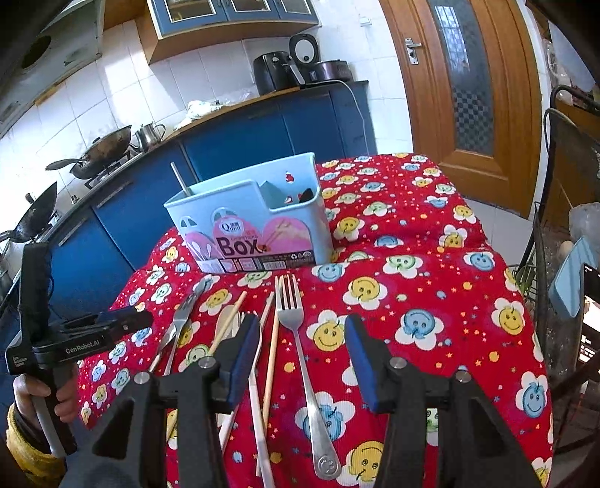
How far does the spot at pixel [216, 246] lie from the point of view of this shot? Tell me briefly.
Close to 26.3 cm.
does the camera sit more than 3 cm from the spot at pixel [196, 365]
yes
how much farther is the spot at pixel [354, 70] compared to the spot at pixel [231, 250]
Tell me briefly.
Estimated 85.9 cm.
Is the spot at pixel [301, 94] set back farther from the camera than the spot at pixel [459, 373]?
yes
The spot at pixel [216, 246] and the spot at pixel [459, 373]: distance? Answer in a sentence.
It's about 26.2 cm.
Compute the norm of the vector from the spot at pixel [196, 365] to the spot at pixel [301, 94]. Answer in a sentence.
It comes to 116.9 cm.
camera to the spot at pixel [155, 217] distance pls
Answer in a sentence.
It's roughly 67.7 cm from the lens.
